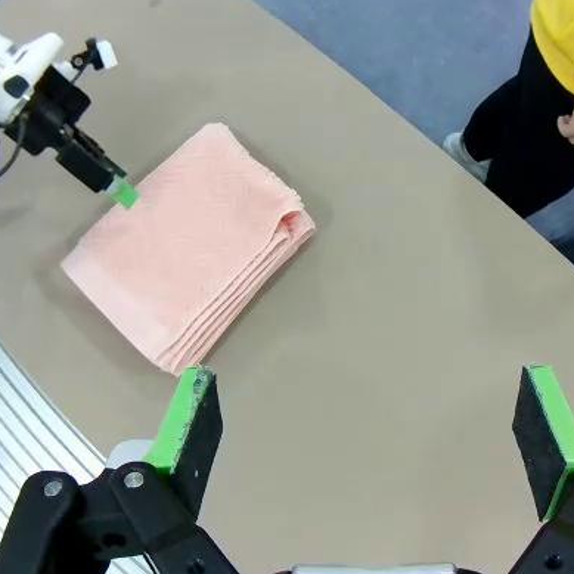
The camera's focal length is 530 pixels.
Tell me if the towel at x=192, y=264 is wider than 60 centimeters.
Nope.
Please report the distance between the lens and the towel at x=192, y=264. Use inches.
Approximately 23.5 inches.
